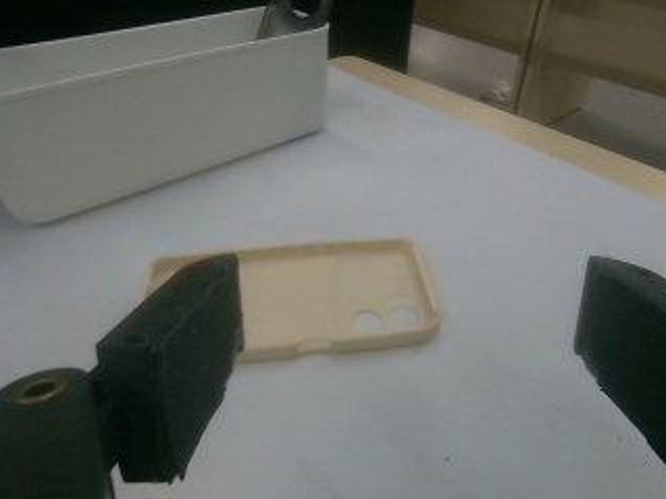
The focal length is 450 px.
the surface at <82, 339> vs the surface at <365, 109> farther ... the surface at <365, 109>
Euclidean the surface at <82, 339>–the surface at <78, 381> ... 21.6cm
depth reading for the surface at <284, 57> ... 36.6cm
